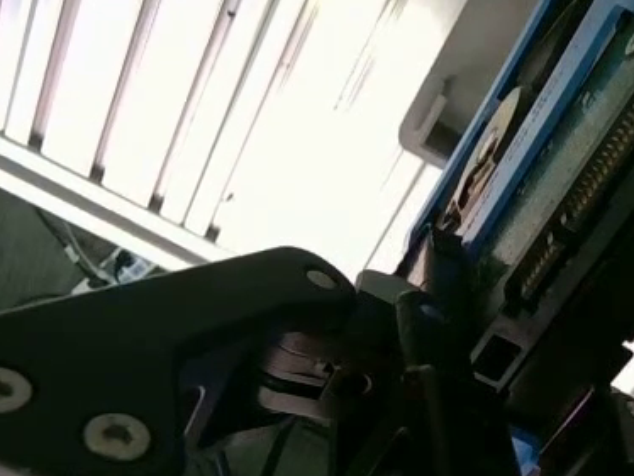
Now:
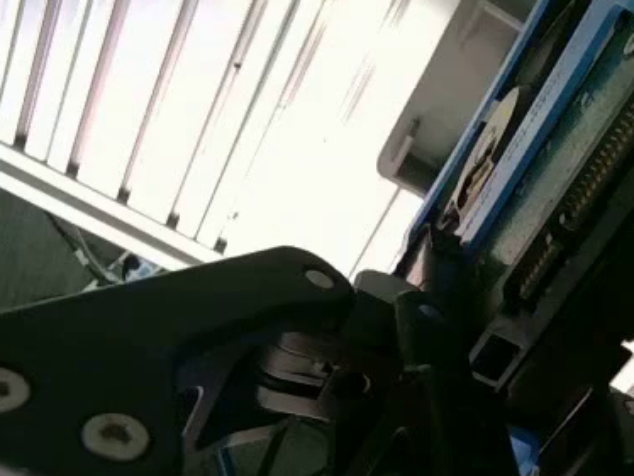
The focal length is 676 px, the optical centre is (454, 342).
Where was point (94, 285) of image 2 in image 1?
[85, 284]
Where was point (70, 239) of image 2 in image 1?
[59, 235]
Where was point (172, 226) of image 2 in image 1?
[155, 209]
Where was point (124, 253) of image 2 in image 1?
[116, 249]
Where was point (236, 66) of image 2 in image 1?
[230, 16]
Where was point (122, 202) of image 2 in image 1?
[97, 181]
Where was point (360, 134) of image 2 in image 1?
[377, 101]
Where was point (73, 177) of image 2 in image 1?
[38, 151]
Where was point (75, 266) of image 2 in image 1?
[65, 264]
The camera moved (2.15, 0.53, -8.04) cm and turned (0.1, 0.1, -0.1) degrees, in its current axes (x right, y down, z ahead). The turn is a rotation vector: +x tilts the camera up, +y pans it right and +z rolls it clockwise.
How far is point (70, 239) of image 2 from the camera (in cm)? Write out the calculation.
In image 1: (59, 235)
Lens distortion: small
Without the rotation = (59, 235) rotated by (-0.1, -0.1, 0.1) degrees = (58, 235)
Parallax in x = 58 - 70 = -12 px
Pixels from centre = 58 - 454 = -396 px
Depth = (focal length * move right - pixels from centre * move ahead) / parallax = (676 * 2.15 - (-396) * (-8.04)) / (-12) = (1453.4 - 3183.84) / (-12) = -1730.44 / (-12) = 144.2 cm
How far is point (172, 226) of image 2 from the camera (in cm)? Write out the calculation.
In image 1: (155, 209)
Lens distortion: small
Without the rotation = (155, 209) rotated by (-0.1, -0.1, 0.1) degrees = (154, 210)
Parallax in x = 154 - 172 = -18 px
Pixels from centre = 154 - 454 = -300 px
Depth = (focal length * move right - pixels from centre * move ahead) / parallax = (676 * 2.15 - (-300) * (-8.04)) / (-18) = (1453.4 - 2412) / (-18) = -958.6 / (-18) = 53.3 cm
